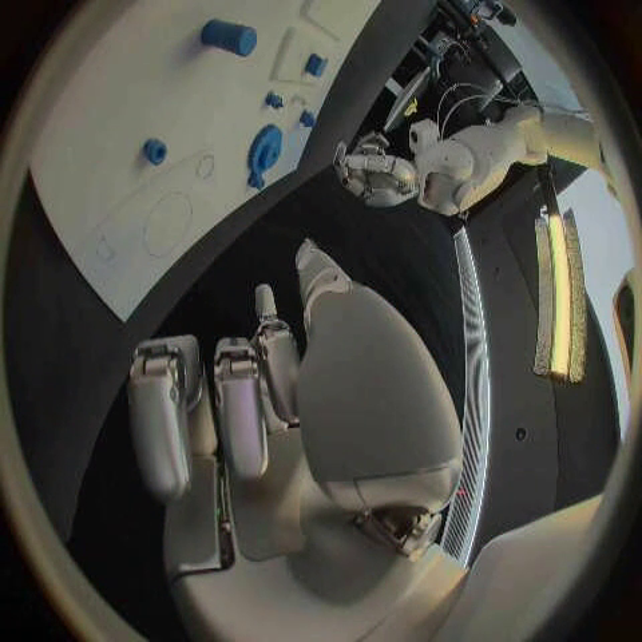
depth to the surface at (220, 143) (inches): 5.6
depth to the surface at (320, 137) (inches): 14.2
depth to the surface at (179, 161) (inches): 4.5
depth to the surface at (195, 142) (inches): 4.4
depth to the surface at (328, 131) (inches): 14.6
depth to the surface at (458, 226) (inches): 82.6
